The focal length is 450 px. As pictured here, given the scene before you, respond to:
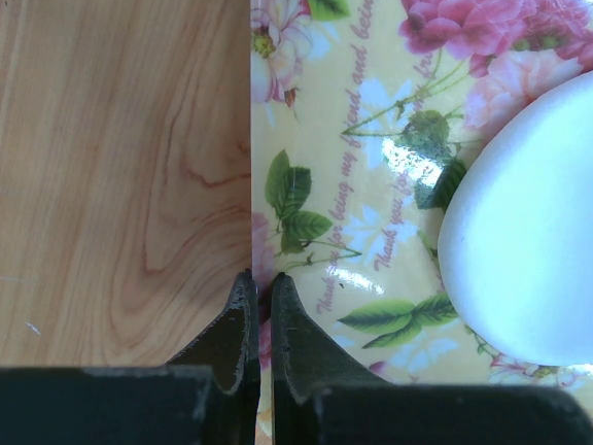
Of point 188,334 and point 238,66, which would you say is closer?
point 238,66

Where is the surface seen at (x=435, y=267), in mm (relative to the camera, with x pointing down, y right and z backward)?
(15, 45, -147)

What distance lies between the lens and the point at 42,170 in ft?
0.445

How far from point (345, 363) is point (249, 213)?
7.3 cm

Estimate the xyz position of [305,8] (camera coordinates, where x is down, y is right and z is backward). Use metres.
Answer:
(-0.053, 0.002, -0.112)

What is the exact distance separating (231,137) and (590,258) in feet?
0.373

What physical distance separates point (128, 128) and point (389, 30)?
0.078m

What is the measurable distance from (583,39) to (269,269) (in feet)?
0.347

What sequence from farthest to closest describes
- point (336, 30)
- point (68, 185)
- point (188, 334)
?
point (188, 334), point (68, 185), point (336, 30)

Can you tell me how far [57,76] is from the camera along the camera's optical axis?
12.2cm

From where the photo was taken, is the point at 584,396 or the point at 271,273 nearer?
the point at 271,273

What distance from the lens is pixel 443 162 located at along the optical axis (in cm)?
13.0

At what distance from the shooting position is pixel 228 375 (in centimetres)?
7.0

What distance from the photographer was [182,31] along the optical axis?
118 millimetres

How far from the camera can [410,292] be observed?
151 mm

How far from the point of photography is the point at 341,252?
145 millimetres

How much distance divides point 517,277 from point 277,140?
0.275 ft

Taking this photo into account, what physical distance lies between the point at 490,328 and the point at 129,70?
0.136m

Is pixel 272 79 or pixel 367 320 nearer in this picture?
pixel 272 79

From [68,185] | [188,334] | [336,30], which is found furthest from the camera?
[188,334]

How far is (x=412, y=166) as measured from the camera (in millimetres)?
131

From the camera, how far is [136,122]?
129mm

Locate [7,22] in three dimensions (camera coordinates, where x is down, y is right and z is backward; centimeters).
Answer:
(-5.4, -7.8, -11.6)
